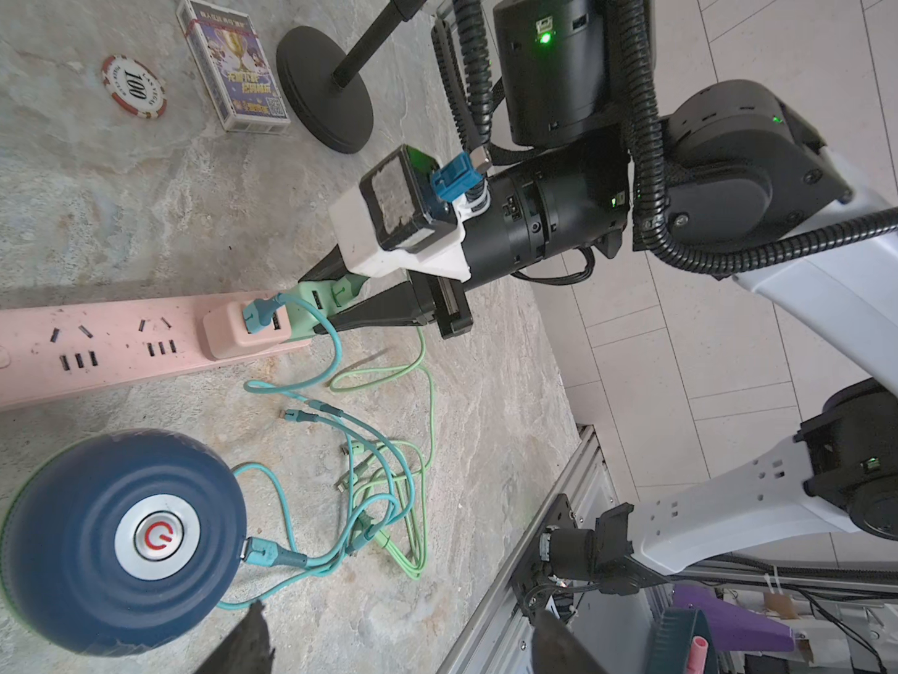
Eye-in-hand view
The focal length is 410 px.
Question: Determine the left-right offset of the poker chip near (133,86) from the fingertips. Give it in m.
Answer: 0.189 m to the left, roughly.

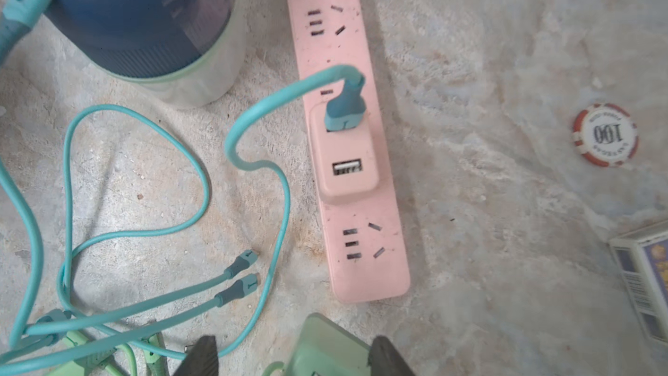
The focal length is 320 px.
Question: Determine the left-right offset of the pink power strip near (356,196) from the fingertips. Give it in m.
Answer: 0.029 m to the right, roughly.

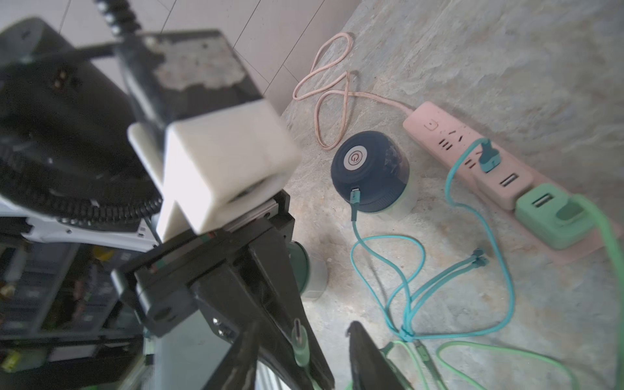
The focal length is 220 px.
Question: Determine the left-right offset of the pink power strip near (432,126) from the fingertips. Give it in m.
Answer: 0.175 m to the right, roughly.

